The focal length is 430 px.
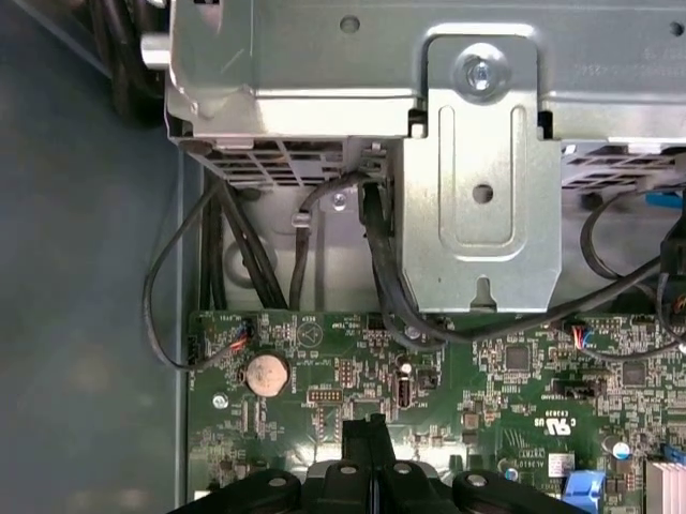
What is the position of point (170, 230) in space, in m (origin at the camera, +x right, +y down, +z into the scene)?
(-0.077, -0.014, 0.193)

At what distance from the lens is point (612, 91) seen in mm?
128

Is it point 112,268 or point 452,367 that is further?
point 452,367

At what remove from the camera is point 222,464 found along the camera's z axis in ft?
0.683

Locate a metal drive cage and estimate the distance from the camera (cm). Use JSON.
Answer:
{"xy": [482, 161], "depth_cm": 12.8}

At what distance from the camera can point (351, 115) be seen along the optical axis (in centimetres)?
13.0

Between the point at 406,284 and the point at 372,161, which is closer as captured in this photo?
the point at 406,284

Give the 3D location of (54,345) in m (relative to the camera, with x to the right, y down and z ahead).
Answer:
(-0.080, 0.024, 0.118)

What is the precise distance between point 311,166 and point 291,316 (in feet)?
0.252

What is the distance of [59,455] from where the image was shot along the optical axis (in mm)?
120

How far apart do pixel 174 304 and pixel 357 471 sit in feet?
0.417

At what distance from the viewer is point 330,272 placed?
22.4cm

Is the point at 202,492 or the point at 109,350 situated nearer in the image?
the point at 109,350

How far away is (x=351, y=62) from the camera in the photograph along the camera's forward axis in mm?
128

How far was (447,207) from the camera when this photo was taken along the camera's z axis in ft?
0.420

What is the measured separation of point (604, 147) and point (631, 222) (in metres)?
0.108

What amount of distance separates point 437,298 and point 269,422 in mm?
124

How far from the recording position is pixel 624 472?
0.673 ft
